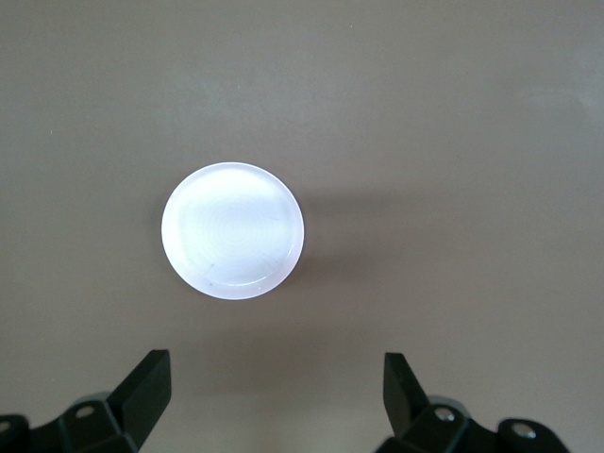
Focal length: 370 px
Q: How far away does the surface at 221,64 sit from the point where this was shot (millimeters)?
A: 448 millimeters from the camera.
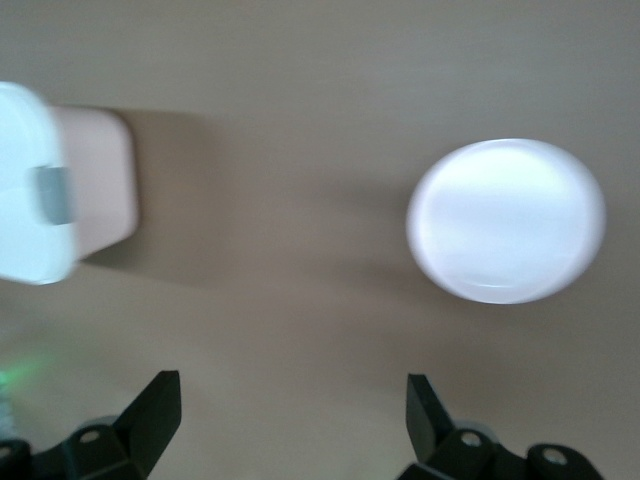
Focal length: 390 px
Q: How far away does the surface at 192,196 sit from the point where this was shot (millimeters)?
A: 556 millimeters from the camera.
